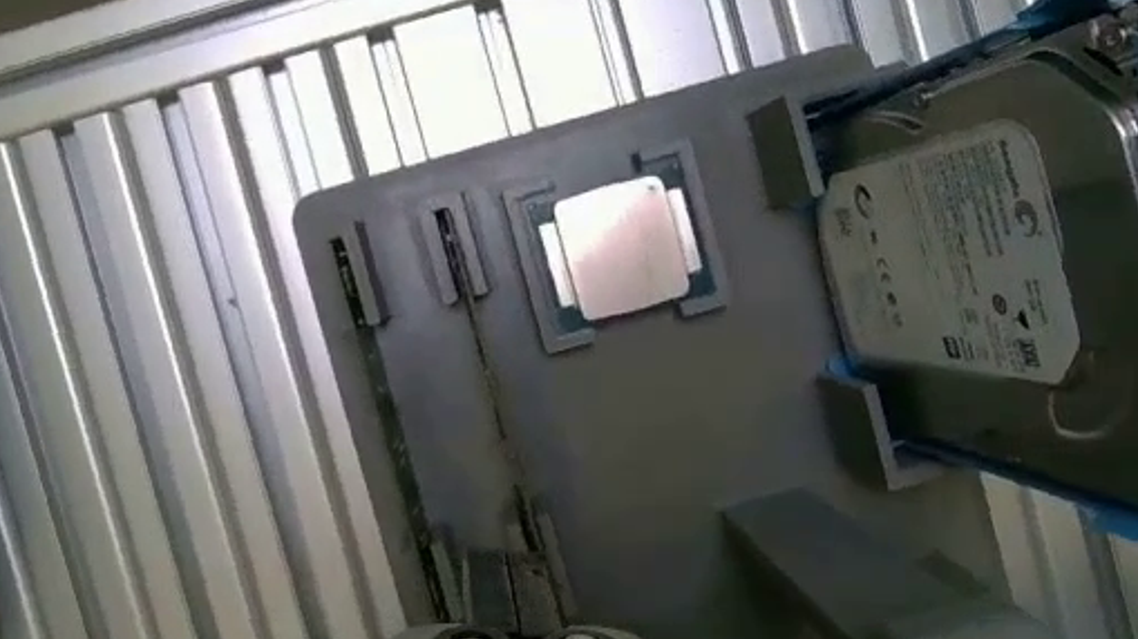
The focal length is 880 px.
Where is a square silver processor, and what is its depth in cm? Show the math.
Position in the image: (622, 246)
Edges: (550, 268), (692, 228)
Apparent size = √((692 − 550)² + (268 − 228)²) = 148 px
Real size ≈ 4.9 cm
Distance from the camera = focal length × real size / apparent size = 880 × 4.9 / 148 = 29.1 cm
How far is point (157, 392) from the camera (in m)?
0.323
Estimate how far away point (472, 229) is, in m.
0.304
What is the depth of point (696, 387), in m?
0.305
